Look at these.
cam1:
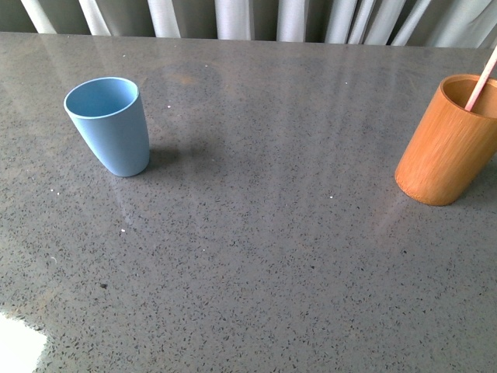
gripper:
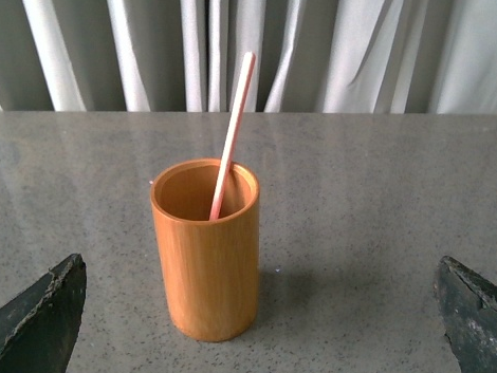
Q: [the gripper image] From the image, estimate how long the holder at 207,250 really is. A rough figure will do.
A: 149 mm.
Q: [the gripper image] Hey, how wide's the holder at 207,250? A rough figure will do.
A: 73 mm.
